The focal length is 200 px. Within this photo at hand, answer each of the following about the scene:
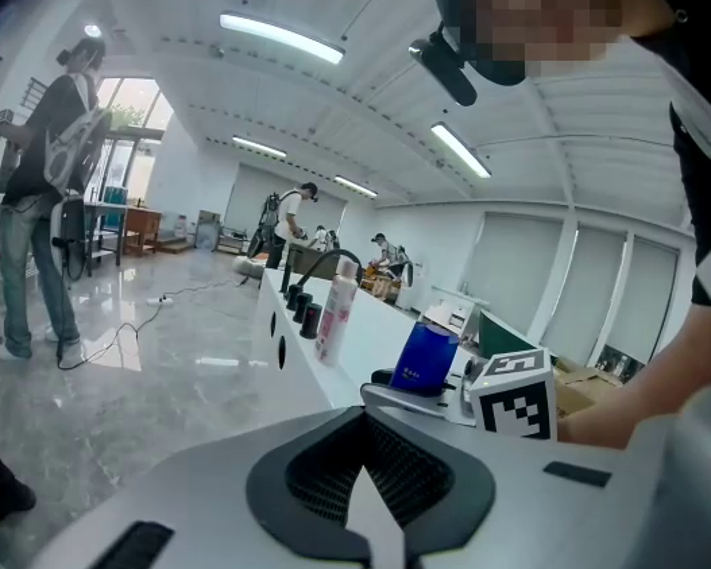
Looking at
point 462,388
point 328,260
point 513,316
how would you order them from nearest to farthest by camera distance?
point 462,388
point 328,260
point 513,316

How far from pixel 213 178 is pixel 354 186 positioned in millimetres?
3492

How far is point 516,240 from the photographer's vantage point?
3.078m

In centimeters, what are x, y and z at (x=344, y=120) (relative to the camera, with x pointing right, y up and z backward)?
(-18.8, 275.2, -294.8)

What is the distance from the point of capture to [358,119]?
2521 mm

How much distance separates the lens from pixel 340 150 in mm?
4014

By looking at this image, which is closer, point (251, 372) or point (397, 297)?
point (251, 372)

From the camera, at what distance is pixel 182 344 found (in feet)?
3.549

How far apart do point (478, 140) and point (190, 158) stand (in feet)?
19.254

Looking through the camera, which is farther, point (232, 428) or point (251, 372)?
point (251, 372)

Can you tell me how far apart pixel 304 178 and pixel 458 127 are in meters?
3.911

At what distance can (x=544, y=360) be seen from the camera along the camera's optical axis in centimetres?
12.3

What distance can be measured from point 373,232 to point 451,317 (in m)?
3.613

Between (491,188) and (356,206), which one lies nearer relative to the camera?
(491,188)

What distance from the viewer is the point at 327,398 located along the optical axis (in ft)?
0.993

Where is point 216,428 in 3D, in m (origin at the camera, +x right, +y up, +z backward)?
(-0.610, -0.608, -0.654)

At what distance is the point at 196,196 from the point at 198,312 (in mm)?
4276

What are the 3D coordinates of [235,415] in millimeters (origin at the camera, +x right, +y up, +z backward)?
(-572, -608, -763)

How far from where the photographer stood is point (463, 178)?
11.388ft

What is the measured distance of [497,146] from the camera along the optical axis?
2168mm

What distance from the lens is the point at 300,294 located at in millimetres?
573

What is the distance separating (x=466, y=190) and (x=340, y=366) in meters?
4.370

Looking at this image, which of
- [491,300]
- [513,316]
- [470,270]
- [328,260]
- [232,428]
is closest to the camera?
[232,428]
